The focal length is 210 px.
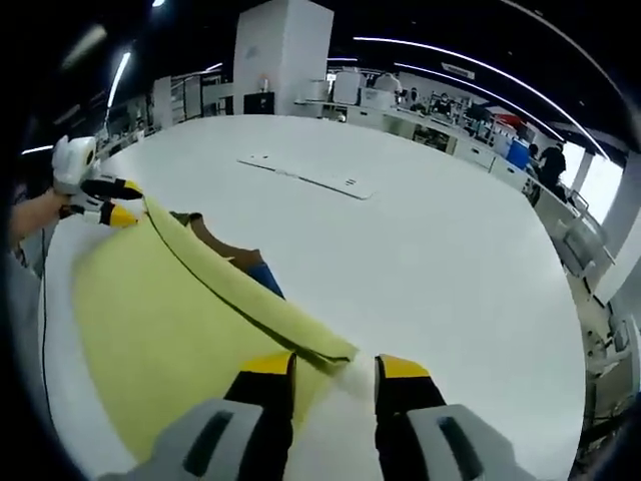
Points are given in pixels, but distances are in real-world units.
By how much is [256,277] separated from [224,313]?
47 mm

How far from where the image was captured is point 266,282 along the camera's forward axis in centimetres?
17.3

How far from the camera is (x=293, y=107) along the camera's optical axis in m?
2.224

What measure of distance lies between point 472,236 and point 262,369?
0.312m

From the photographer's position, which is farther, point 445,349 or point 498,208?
point 498,208

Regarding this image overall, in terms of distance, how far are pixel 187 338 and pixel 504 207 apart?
61.3 centimetres

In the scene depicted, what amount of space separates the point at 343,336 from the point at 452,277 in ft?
0.454

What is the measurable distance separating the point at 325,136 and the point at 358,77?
6.045ft

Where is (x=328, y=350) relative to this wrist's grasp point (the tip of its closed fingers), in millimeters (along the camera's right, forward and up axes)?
(-13, 2, -6)

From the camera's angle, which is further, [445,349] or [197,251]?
[197,251]

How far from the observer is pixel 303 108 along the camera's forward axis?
2.320 m

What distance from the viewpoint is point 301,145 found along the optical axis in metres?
0.475

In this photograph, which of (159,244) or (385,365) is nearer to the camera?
(385,365)

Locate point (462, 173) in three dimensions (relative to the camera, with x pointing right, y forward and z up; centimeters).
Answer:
(38.1, 49.7, 24.1)

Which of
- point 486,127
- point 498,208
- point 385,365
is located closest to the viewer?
point 385,365

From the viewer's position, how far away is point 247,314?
0.141 m

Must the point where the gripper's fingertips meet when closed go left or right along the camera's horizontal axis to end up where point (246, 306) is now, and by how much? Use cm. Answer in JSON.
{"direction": "left", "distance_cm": 7.3}

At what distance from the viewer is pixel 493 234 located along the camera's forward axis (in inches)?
10.98

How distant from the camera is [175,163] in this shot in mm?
394

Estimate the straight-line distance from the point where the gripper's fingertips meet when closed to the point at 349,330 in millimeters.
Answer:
26

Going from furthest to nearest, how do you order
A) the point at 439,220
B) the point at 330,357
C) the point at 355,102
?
the point at 355,102 > the point at 439,220 > the point at 330,357

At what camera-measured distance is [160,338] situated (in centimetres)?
11.1

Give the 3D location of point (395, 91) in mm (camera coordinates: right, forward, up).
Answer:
(1249, 3075, 3235)

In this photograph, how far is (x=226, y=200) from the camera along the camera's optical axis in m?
0.268

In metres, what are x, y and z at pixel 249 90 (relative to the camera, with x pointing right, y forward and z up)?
(-1.100, 2.047, 2.247)

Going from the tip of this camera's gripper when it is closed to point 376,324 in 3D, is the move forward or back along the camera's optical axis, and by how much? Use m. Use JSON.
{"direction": "forward", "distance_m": 0.031}

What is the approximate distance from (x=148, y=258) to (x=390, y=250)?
263mm
